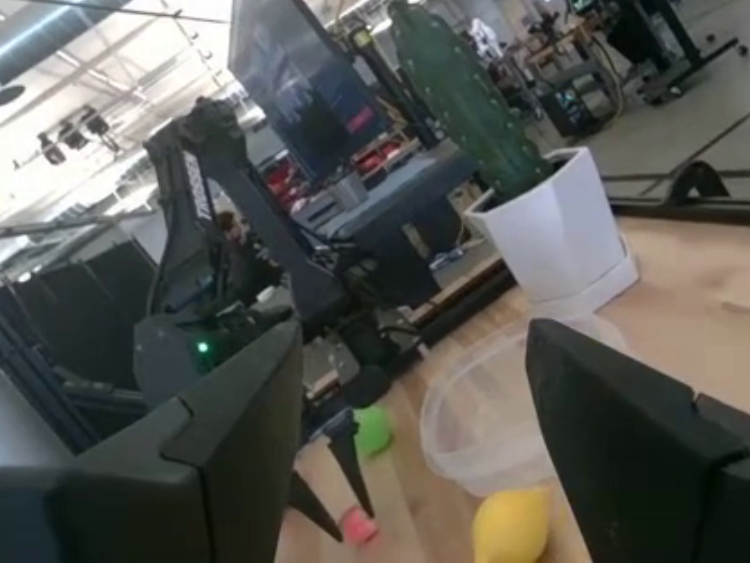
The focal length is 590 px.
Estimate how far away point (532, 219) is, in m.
0.566
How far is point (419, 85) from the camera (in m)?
0.593
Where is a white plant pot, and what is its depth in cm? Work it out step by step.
Location: (552, 231)
Edges: (530, 190), (601, 306)
Apparent size = sqrt((601 - 530)^2 + (306 - 190)^2) = 136 px
Actual size: about 13.8 cm
Distance from the camera = focal length * actual size / apparent size = 590 * 13.8 / 136 = 59.9 cm
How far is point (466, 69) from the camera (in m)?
0.569
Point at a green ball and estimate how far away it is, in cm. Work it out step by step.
Location: (377, 444)
Edges: (372, 406), (374, 453)
Apparent size = sqrt((374 - 372)^2 + (453 - 406)^2) = 47 px
Actual size: about 4.9 cm
Distance from the camera = focal length * actual size / apparent size = 590 * 4.9 / 47 = 61.5 cm
